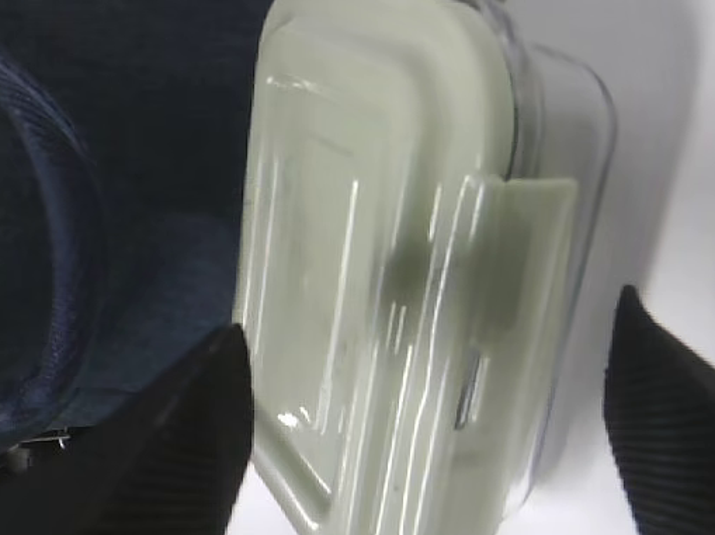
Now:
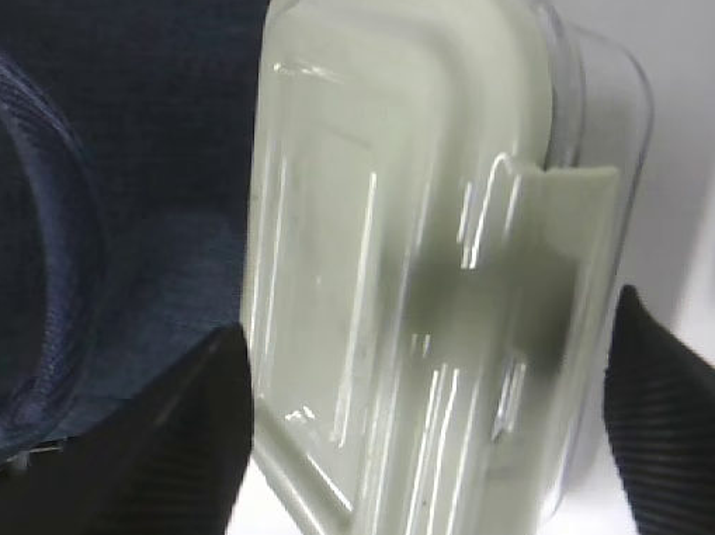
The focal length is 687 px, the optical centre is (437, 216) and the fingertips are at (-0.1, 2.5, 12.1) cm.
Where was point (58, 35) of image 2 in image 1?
[67, 46]
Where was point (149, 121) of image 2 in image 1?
[150, 126]
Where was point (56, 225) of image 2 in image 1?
[63, 222]
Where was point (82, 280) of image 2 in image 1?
[86, 274]
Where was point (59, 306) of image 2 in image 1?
[64, 299]
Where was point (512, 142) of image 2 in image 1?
[476, 155]
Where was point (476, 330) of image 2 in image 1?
[444, 327]
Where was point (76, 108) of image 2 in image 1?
[83, 114]
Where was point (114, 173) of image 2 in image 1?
[116, 175]
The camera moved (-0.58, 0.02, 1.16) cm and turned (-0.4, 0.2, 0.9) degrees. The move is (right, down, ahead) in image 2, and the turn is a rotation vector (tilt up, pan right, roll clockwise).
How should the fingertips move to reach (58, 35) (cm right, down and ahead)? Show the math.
In image 1: (67, 46)
Lens distortion: small
Corrected for the turn = (67, 46) rotated by (0.4, -0.2, -0.9) degrees = (61, 46)
Parallax in y = 46 - 35 = 11 px
Pixels from centre = 46 - 216 = -170 px
Depth = (focal length · move down - pixels from centre · move ahead) / parallax = (687 · 0.02 - (-170) · 1.16) / 11 = (13.74 - (-197.2)) / 11 = 210.94 / 11 = 19.2 cm
Right of the camera = (x - centre x) · depth / focal length = (58 - 437) · 19.2 / 687 = -10.6 cm
Down from the camera = (y - centre y) · depth / focal length = (35 - 216) · 19.2 / 687 = -5.1 cm
From the fingertips = (right, down, depth) - fingertips = (-10.6, -5.1, 19.2) - (-0.1, 2.5, 12.1) = (-10.5, -7.6, 7.1) cm
Would closing now pinch that exact spot? no
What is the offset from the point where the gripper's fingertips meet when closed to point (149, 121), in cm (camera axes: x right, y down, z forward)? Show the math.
In image 1: (150, 126)
Lens distortion: small
Corrected for the turn = (150, 126) rotated by (0.4, -0.2, -0.9) degrees = (145, 126)
Parallax in y = 126 - 121 = 5 px, too small to triangulate
Estimated depth ≈ 20.8 cm
Right of the camera = (x - centre x) · depth / focal length = (149 - 437) · 20.8 / 687 = -8.7 cm
Down from the camera = (y - centre y) · depth / focal length = (121 - 216) · 20.8 / 687 = -2.9 cm
From the fingertips = (right, down, depth) - fingertips = (-8.7, -2.9, 20.8) - (-0.1, 2.5, 12.1) = (-8.6, -5.4, 8.7) cm
Would closing now pinch that exact spot? no
